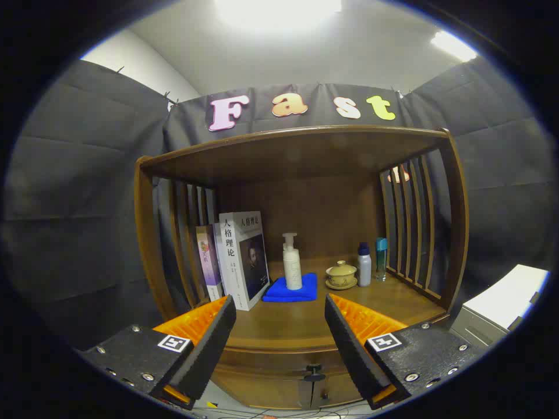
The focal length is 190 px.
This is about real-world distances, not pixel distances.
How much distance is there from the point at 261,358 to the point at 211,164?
40.8cm

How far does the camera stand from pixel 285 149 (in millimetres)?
299

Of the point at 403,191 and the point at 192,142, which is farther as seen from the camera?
the point at 192,142

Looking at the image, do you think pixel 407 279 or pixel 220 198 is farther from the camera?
pixel 220 198

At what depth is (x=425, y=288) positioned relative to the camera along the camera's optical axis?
11.42 inches

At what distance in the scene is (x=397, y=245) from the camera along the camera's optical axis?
443 millimetres

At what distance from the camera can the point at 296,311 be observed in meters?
0.361

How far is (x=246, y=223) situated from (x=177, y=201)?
0.174m

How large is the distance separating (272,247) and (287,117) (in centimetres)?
87.7

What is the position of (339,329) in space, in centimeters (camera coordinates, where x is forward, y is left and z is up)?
(9.1, -3.7, -8.4)

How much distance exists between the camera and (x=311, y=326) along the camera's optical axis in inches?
11.51

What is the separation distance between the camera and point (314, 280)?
50.1 centimetres

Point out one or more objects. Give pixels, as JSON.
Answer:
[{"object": "small dark drawer knob", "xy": [314, 369]}]

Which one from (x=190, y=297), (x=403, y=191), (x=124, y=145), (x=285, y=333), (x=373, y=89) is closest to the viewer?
(x=285, y=333)

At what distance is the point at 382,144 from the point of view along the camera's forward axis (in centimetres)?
27.5

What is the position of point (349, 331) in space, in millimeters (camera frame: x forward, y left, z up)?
(77, -39, -76)

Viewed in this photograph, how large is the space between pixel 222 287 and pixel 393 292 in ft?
1.416

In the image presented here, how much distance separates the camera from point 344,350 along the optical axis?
2.88 inches
